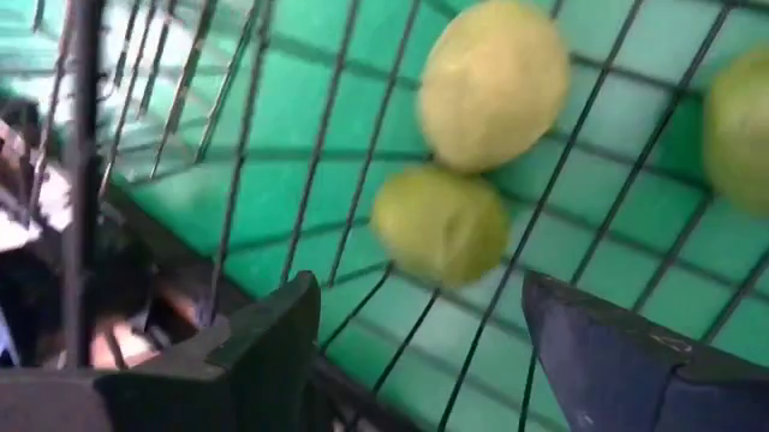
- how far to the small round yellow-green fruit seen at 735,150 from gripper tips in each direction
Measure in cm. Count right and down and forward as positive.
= (9.3, -3.6, 1.8)
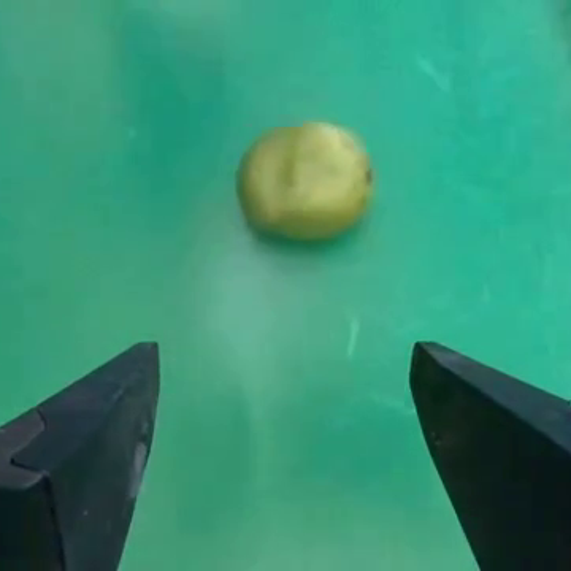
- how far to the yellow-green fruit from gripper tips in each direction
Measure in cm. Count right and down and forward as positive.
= (1.0, -2.6, 10.6)
